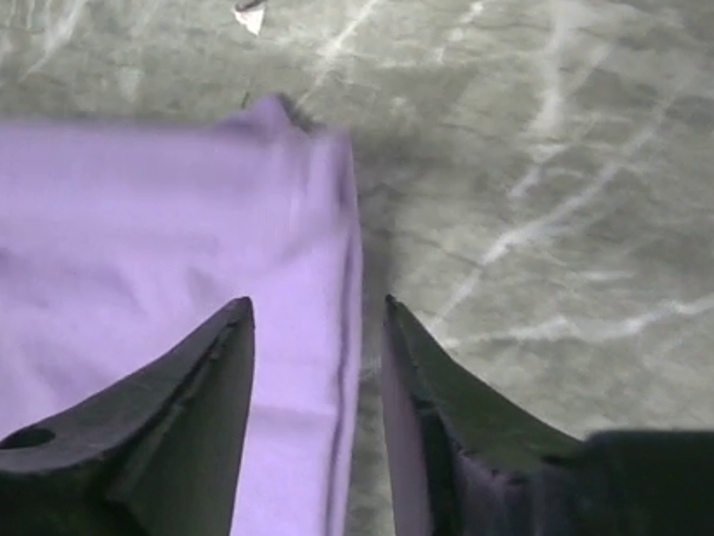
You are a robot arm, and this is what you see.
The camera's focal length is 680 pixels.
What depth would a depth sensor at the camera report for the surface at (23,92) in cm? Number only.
22.4
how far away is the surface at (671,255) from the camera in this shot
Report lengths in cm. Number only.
20.6
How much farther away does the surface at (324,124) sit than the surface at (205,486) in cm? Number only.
10.4
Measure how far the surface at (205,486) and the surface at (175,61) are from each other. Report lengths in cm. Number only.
14.8
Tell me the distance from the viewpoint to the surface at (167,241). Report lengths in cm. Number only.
21.9
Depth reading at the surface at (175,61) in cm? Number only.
21.0
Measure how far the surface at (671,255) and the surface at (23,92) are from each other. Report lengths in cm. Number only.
21.6
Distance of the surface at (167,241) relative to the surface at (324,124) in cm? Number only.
6.4
